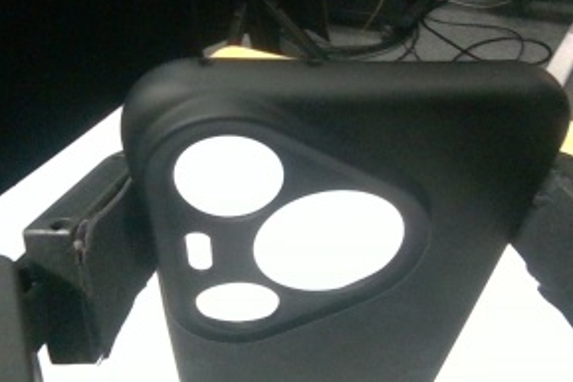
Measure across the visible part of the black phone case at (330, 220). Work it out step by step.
Physical span: about 7.1 cm
Edges: (151, 220), (522, 220)
Apparent span = 522 - 151 = 371 px
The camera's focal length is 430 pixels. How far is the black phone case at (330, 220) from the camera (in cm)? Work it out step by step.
Distance = focal length * physical span / apparent span = 430 * 7.1 / 371 = 8.2 cm
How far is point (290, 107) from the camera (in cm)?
6.8
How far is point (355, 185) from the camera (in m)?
0.074
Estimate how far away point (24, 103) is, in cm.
100.4
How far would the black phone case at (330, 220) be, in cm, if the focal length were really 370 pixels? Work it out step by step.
Distance = focal length * physical span / apparent span = 370 * 7.1 / 371 = 7.1 cm
